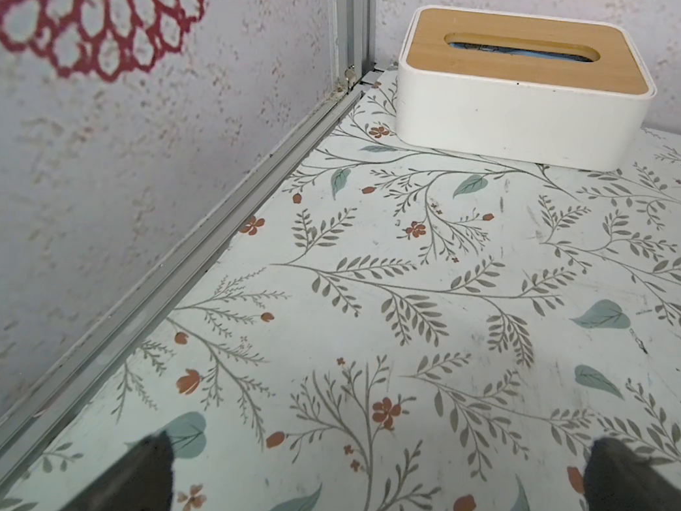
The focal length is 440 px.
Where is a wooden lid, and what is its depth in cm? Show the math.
Pixel: (516, 68)
Edges: (413, 35), (637, 62)
Apparent size = √((637 - 413)² + (62 - 35)²) = 226 px
Actual size ≈ 17.0 cm
Depth = focal length · actual size / apparent size = 440 · 17.0 / 226 = 33.1 cm
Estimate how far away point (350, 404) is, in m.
0.204
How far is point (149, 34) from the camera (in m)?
0.263
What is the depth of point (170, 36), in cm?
27.7
